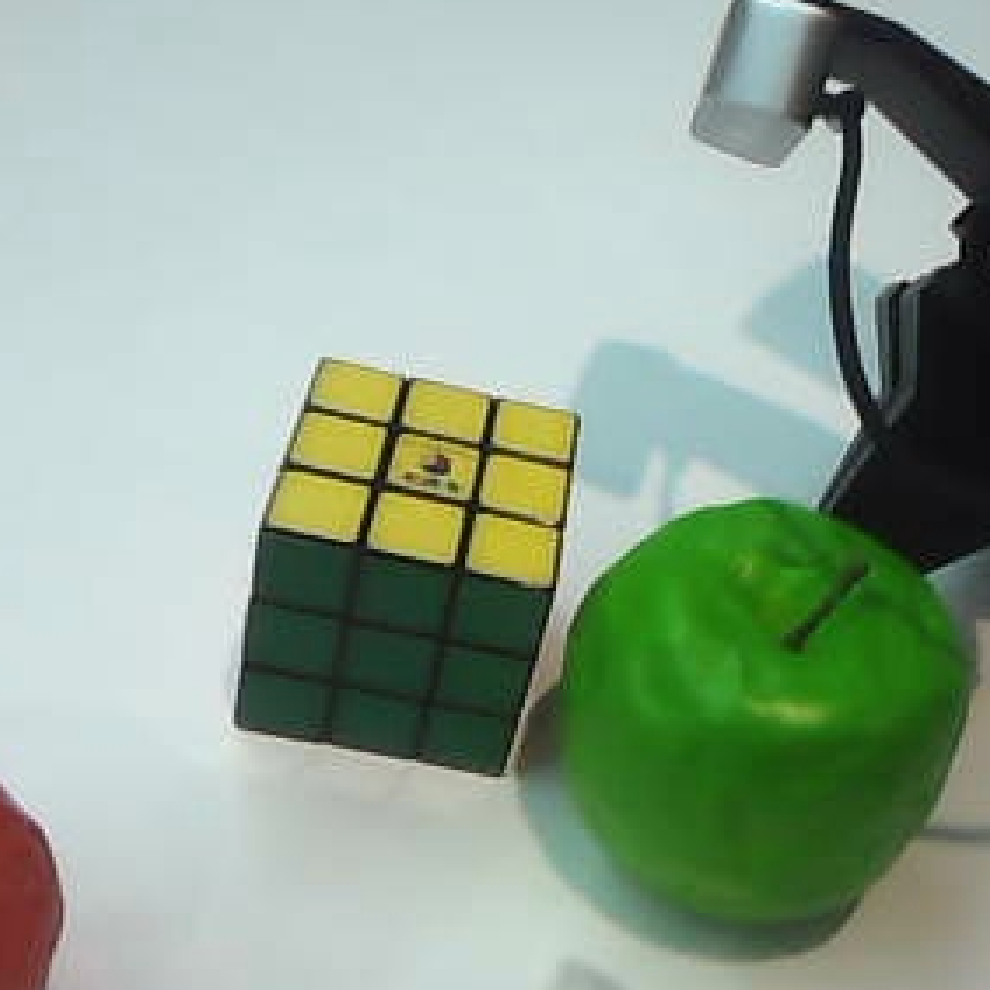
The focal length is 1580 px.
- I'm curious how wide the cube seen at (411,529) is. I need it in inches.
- Just about 2.2 inches.
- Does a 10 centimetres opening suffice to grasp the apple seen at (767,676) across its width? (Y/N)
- Y
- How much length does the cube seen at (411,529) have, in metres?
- 0.078 metres or so.
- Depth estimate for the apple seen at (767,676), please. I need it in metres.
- Around 0.287 metres.
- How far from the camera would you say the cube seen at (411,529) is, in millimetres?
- That's 303 millimetres.
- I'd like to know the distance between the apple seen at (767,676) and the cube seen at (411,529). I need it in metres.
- I get 0.074 metres.
